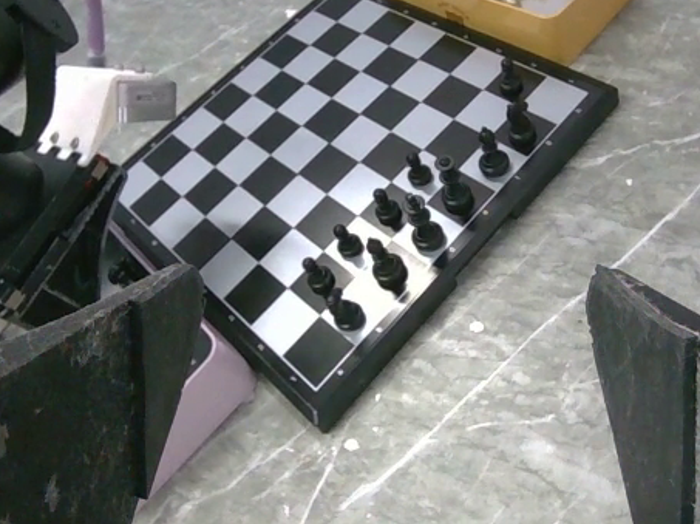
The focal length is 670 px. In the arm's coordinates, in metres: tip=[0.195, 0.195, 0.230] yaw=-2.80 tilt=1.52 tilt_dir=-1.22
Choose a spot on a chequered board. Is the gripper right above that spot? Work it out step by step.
Chequered board: pixel (363, 88)
Spot straight below the gripper: (524, 513)
Gap right in the image ≈ -0.089 m
Gap up in the image ≈ 0.295 m
Image right, in the arm's axes = (cos(yaw), sin(yaw)) = (cos(-2.80), sin(-2.80)) = (-0.942, -0.335)
Image up, in the arm's axes = (-sin(yaw), cos(yaw)) = (0.335, -0.942)
Move = gap right × image right + gap up × image up = -0.089 × (-0.942, -0.335) + 0.295 × (0.335, -0.942) = (0.183, -0.248) m
New position = tip + move = (0.195, 0.195) + (0.183, -0.248) = (0.378, -0.053) m
Length of the move = √(0.183² + (-0.248)²) = 0.308 m
Lined up (within 0.02 m)? 0.308 ≥ 0.02, so no
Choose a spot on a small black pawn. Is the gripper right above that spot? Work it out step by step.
Small black pawn: pixel (350, 243)
Spot straight below the gripper: (524, 513)
Gap right in the image ≈ -0.090 m
Gap up in the image ≈ 0.155 m
Image right, in the arm's axes = (cos(yaw), sin(yaw)) = (cos(-2.80), sin(-2.80)) = (-0.942, -0.335)
Image up, in the arm's axes = (-sin(yaw), cos(yaw)) = (0.335, -0.942)
Move = gap right × image right + gap up × image up = -0.090 × (-0.942, -0.335) + 0.155 × (0.335, -0.942) = (0.137, -0.116) m
New position = tip + move = (0.195, 0.195) + (0.137, -0.116) = (0.332, 0.079) m
Length of the move = √(0.137² + (-0.116)²) = 0.180 m
Lined up (within 0.02 m)? 0.180 ≥ 0.02, so no
